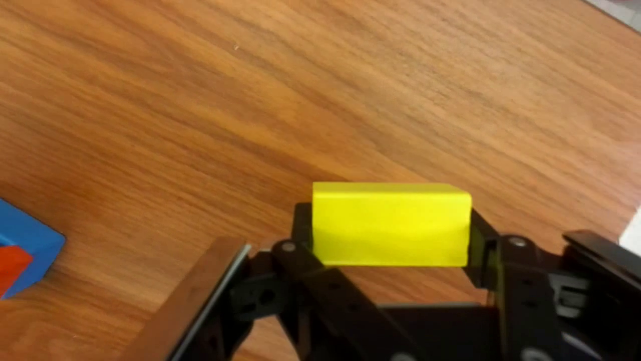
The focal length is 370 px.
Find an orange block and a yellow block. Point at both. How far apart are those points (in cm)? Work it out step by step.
Orange block: at (16, 258), depth: about 16.6 cm
Yellow block: at (383, 223), depth: about 14.5 cm
Difference across the image: about 16.3 cm
Depth difference = 16.6 - 14.5 = 2.1 cm
Straight-line distance = sqrt(difference across the image^2 + depth difference^2) = sqrt(16.3^2 + 2.1^2) = 16.4 cm
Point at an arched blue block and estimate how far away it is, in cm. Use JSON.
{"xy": [25, 232], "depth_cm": 18.2}
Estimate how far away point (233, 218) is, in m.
0.205
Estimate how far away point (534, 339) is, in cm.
7.3
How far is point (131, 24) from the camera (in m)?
0.188
